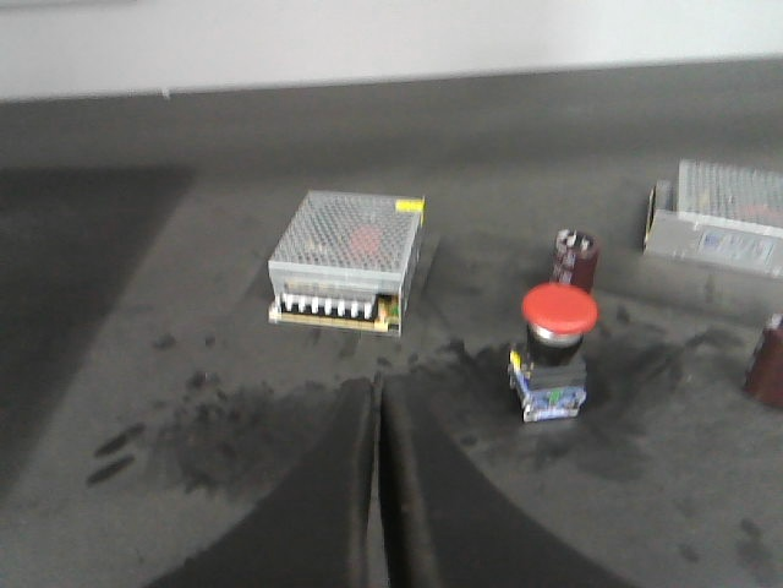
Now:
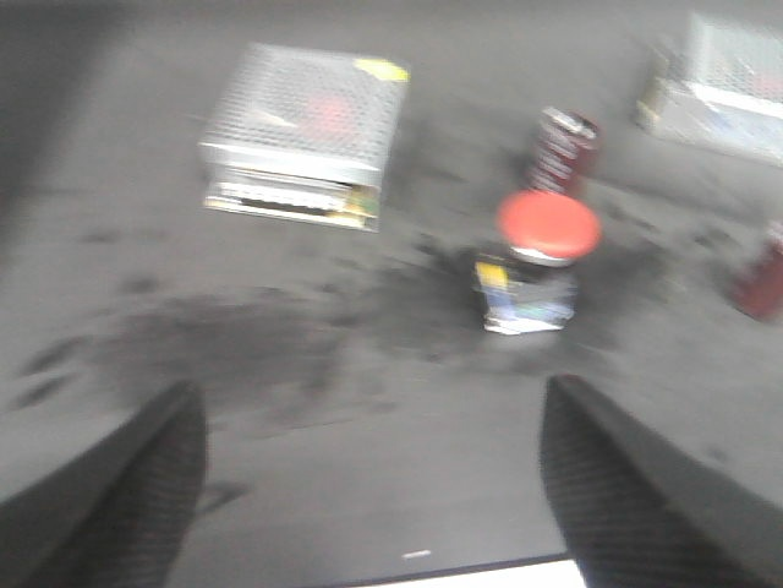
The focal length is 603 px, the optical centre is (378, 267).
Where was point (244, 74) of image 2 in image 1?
[290, 216]
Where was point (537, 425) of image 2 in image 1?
[565, 502]
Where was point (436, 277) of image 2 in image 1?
[460, 373]
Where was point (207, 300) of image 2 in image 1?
[254, 394]
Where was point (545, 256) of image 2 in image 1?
[552, 335]
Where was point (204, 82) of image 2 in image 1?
[257, 224]
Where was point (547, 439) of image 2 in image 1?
on the gripper
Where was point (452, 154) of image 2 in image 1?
[472, 273]
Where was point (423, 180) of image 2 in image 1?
[447, 294]
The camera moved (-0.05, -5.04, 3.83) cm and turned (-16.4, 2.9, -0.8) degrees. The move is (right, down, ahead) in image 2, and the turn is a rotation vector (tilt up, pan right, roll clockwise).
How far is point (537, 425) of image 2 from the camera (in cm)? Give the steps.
In image 1: (565, 502)
Lens distortion: small
Without the rotation = (565, 502) rotated by (16.4, -2.9, 0.8) degrees = (519, 319)
Disparity in y = 319 - 425 = -106 px
Pixels from centre = 319 - 267 = 52 px
Depth = (focal length * move down - pixels from centre * move ahead) / disparity = (603 * (-5.04) - 52 * 3.83) / (-106) = (-3039.12 - 199.16) / (-106) = -3238.28 / (-106) = 30.5 cm
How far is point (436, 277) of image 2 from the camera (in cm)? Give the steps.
In image 1: (460, 373)
Lens distortion: small
Without the rotation = (460, 373) rotated by (16.4, -2.9, 0.8) degrees = (428, 200)
Disparity in y = 200 - 277 = -77 px
Pixels from centre = 200 - 267 = -67 px
Depth = (focal length * move down - pixels from centre * move ahead) / disparity = (603 * (-5.04) - (-67) * 3.83) / (-77) = (-3039.12 - (-256.61)) / (-77) = -2782.51 / (-77) = 36.1 cm
